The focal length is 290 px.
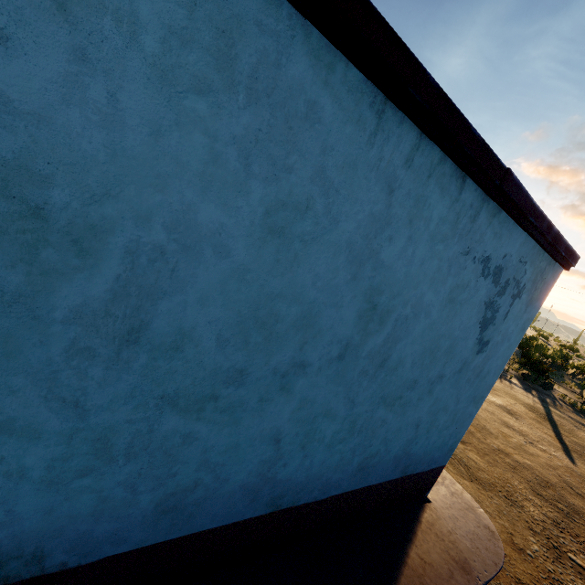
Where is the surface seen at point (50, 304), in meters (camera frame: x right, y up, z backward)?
(-1.26, -0.06, -1.53)

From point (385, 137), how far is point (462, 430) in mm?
5341

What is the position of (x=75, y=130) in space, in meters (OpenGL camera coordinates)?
(-0.99, 0.74, -1.33)

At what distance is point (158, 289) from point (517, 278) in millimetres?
4571

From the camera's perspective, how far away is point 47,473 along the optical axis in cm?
186

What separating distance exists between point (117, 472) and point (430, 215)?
3282 millimetres

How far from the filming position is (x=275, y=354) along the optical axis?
2416mm

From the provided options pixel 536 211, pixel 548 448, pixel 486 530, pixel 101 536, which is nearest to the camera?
pixel 101 536

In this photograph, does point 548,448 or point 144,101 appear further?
point 548,448

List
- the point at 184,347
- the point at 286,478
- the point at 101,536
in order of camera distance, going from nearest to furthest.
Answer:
the point at 184,347 < the point at 101,536 < the point at 286,478

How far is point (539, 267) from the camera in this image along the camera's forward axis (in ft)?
14.1

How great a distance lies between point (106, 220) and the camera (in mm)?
1512

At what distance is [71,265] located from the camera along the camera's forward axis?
1511mm

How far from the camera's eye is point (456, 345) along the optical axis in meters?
3.92

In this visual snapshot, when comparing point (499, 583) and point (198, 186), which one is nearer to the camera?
point (198, 186)

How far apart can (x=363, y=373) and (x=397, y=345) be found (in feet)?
1.65

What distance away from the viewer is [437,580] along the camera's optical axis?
4125 mm

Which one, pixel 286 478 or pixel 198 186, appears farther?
pixel 286 478

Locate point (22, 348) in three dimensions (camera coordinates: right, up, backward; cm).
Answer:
(-142, -30, -154)

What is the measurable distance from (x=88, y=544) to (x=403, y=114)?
399 cm

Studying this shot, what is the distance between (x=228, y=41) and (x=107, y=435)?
96.7 inches

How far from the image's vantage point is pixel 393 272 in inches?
108

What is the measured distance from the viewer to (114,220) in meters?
1.53
